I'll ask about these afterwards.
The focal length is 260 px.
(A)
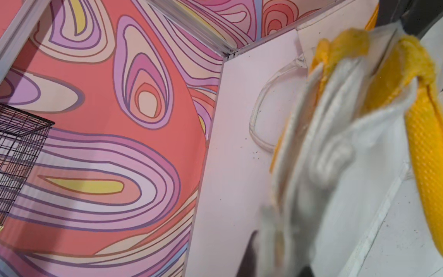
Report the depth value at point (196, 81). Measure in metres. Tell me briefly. 0.816 meters or so.
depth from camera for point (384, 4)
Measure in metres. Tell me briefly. Roughly 0.109 meters.
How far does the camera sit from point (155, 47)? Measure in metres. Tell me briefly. The camera is 0.747 meters from point (155, 47).
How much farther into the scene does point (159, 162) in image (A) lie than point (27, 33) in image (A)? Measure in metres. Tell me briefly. Close to 0.179 meters.
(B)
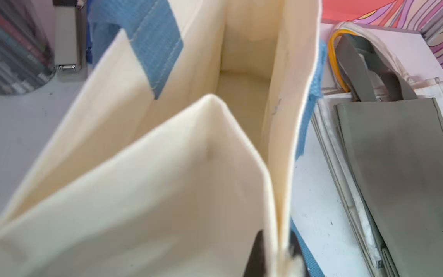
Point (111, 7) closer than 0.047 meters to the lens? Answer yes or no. No.
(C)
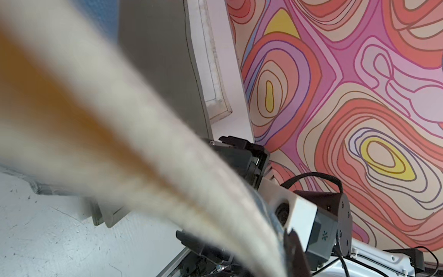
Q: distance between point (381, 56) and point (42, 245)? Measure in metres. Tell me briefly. Around 0.708 meters.
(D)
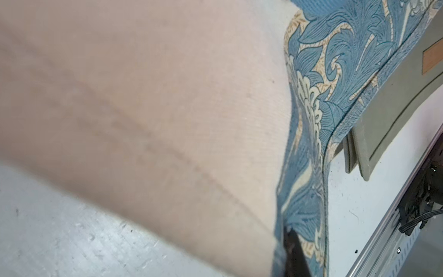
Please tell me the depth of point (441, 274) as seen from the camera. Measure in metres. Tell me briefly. Somewhere near 0.589 meters.
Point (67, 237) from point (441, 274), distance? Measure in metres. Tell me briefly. Just about 0.795 meters.
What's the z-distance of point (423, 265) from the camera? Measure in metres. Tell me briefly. 0.495 meters.
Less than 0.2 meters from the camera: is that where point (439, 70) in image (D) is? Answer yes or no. No.
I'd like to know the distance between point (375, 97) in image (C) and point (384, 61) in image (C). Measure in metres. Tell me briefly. About 0.089 meters, straight-line.
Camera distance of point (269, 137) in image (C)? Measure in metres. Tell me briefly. Approximately 0.845 meters.
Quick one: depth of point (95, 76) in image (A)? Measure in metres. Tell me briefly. The camera is 0.649 meters from point (95, 76) in image (A).
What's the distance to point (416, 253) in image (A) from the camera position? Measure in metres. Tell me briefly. Approximately 0.325 meters.
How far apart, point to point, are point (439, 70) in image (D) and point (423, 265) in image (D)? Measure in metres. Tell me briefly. 0.374 meters or so.
